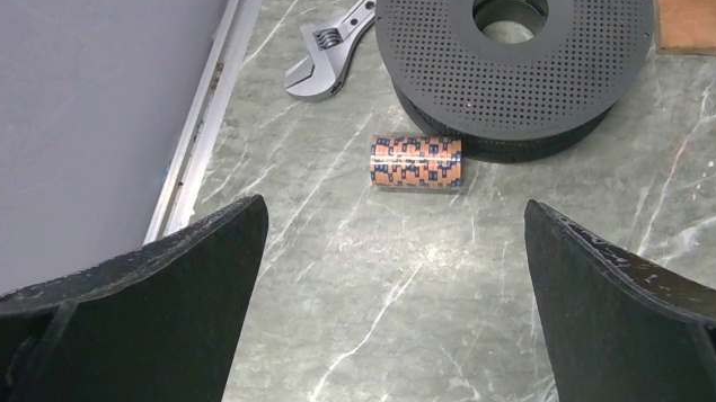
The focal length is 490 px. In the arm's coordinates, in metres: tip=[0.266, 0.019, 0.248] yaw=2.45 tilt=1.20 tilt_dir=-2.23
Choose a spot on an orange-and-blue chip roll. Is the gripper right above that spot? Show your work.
Orange-and-blue chip roll: at (417, 162)
Where the gripper would land: (433, 270)
Gap right in the picture ~ -0.009 m
Gap up in the picture ~ 0.075 m
Picture right, in the arm's axes = (cos(yaw), sin(yaw)) = (cos(2.45), sin(2.45)) = (-0.770, 0.638)
Picture up, in the arm's axes = (-sin(yaw), cos(yaw)) = (-0.638, -0.770)
Move = gap right * picture right + gap up * picture up = -0.009 * (-0.770, 0.638) + 0.075 * (-0.638, -0.770) = (-0.041, -0.063) m
Target = tip + move = (0.266, 0.019) + (-0.041, -0.063) = (0.225, -0.044) m
Length of the move = sqrt((-0.041)**2 + (-0.063)**2) = 0.075 m
Lined up (within 0.02 m)? 0.075 >= 0.02, so no
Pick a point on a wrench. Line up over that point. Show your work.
Wrench: at (332, 37)
Where the gripper would land: (433, 270)
Gap right in the picture ~ -0.086 m
Gap up in the picture ~ 0.196 m
Picture right, in the arm's axes = (cos(yaw), sin(yaw)) = (cos(2.45), sin(2.45)) = (-0.770, 0.638)
Picture up, in the arm's axes = (-sin(yaw), cos(yaw)) = (-0.638, -0.770)
Move = gap right * picture right + gap up * picture up = -0.086 * (-0.770, 0.638) + 0.196 * (-0.638, -0.770) = (-0.059, -0.206) m
Target = tip + move = (0.266, 0.019) + (-0.059, -0.206) = (0.207, -0.187) m
Length of the move = sqrt((-0.059)**2 + (-0.206)**2) = 0.214 m
Lined up already (within 0.02 m)? 0.214 >= 0.02, so no
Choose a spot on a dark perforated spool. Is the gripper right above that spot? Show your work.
Dark perforated spool: at (514, 20)
Where the gripper would land: (433, 270)
Gap right in the picture ~ 0.072 m
Gap up in the picture ~ 0.206 m
Picture right, in the arm's axes = (cos(yaw), sin(yaw)) = (cos(2.45), sin(2.45)) = (-0.770, 0.638)
Picture up, in the arm's axes = (-sin(yaw), cos(yaw)) = (-0.638, -0.770)
Move = gap right * picture right + gap up * picture up = 0.072 * (-0.770, 0.638) + 0.206 * (-0.638, -0.770) = (-0.187, -0.113) m
Target = tip + move = (0.266, 0.019) + (-0.187, -0.113) = (0.079, -0.094) m
Length of the move = sqrt((-0.187)**2 + (-0.113)**2) = 0.218 m
Lined up (within 0.02 m)? 0.218 >= 0.02, so no
